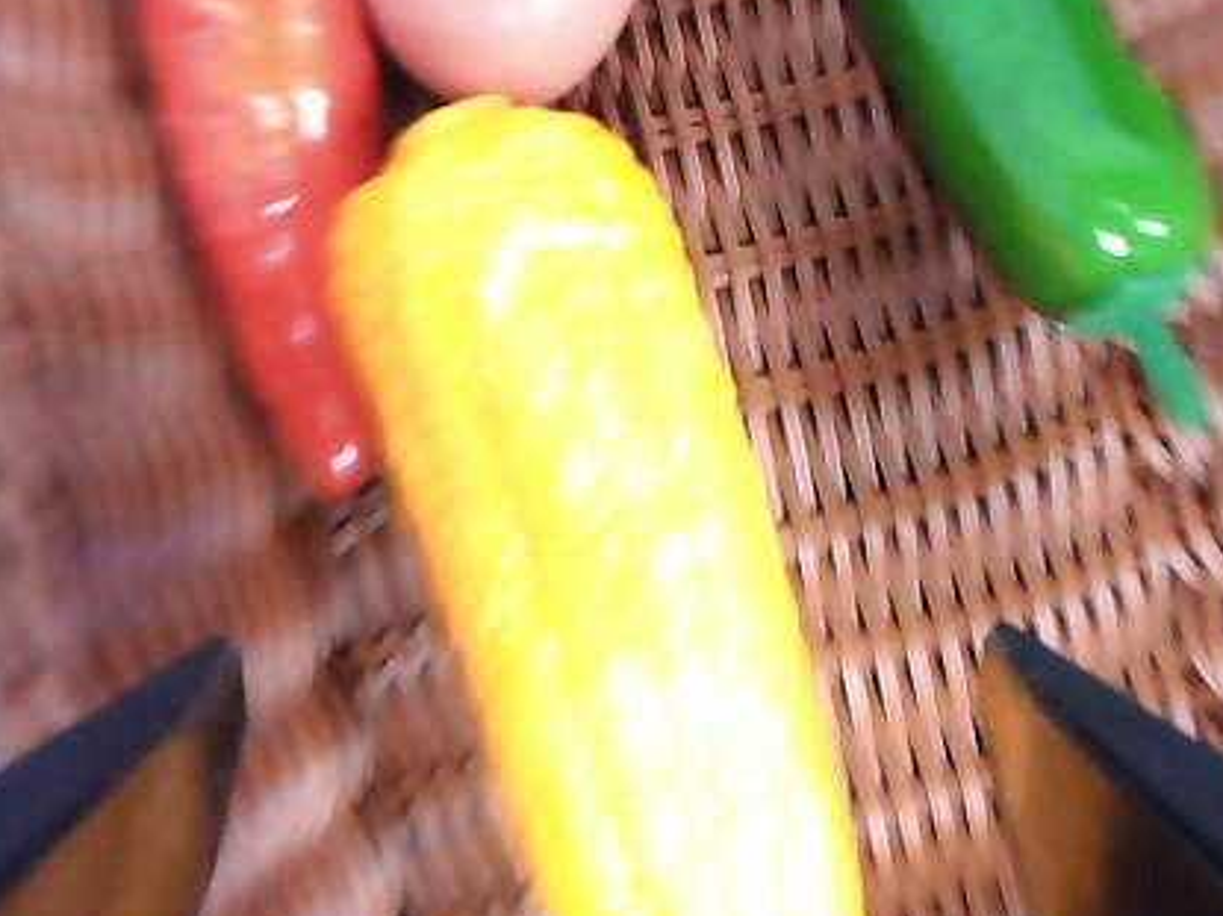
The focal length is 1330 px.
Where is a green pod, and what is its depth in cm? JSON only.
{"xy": [1044, 125], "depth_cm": 19.0}
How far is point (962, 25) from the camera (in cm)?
19.7
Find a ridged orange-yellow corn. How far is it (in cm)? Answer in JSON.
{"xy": [573, 469], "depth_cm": 16.5}
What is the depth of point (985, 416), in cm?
21.7
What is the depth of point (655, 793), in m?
0.163
